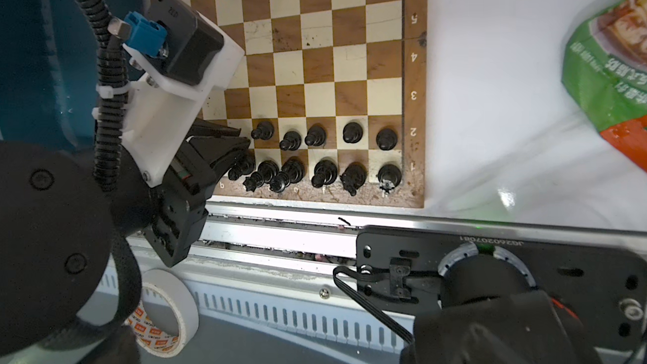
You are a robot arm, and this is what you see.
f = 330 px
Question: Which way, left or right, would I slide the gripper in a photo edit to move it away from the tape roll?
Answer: Right

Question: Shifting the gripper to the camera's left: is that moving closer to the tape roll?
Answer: Yes

